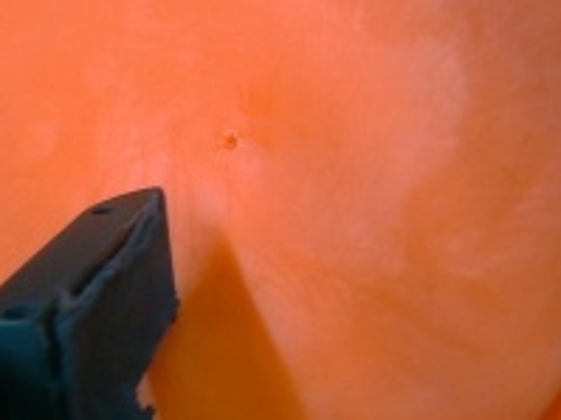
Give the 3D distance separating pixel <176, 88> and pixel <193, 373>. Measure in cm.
4.6 cm
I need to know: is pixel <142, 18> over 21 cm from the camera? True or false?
false
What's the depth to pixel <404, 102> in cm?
9.3 cm
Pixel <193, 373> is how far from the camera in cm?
9.1 cm
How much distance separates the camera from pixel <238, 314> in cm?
9.2 cm
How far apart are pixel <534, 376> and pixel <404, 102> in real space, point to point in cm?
4.4 cm
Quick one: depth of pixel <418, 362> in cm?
8.3 cm
